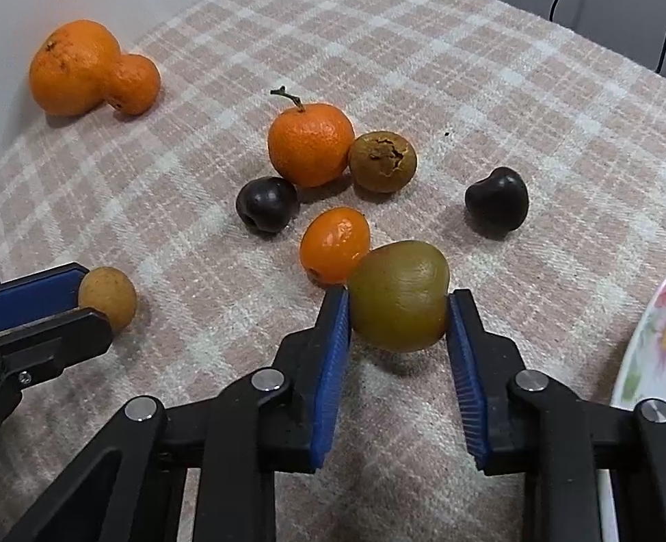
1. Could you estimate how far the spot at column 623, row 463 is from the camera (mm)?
Approx. 62mm.
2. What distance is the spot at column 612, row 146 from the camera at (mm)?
Approx. 159mm.
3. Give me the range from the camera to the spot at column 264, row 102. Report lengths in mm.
Approx. 211mm.
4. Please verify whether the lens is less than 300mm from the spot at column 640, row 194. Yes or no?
Yes.
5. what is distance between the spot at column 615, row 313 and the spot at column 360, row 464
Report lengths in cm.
Approx. 10.5cm.
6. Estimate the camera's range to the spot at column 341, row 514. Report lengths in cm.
Approx. 12.0cm.
